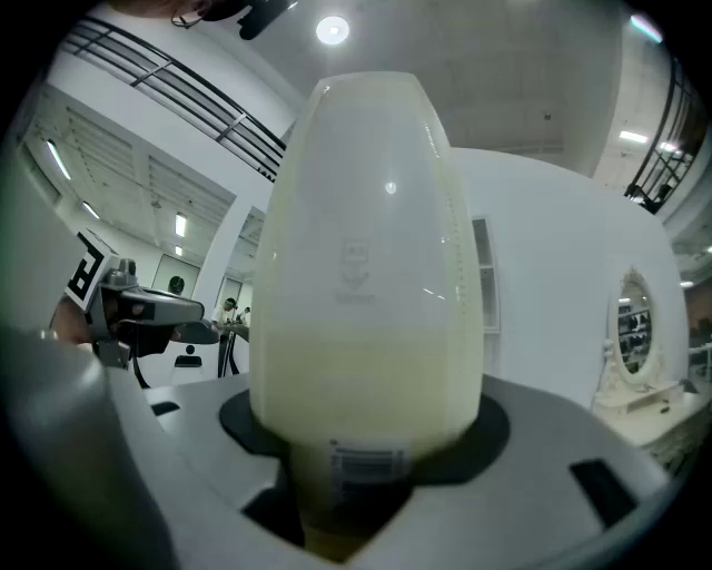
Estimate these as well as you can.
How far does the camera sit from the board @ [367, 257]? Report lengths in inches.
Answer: 2.5 in
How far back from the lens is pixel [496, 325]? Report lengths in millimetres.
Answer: 624 mm
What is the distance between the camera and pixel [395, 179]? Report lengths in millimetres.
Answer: 69 mm
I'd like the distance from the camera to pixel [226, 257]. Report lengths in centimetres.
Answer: 145.0 cm
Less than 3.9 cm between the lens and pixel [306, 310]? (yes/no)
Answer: no
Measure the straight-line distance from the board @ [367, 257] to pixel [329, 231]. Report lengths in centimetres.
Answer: 2.0 cm
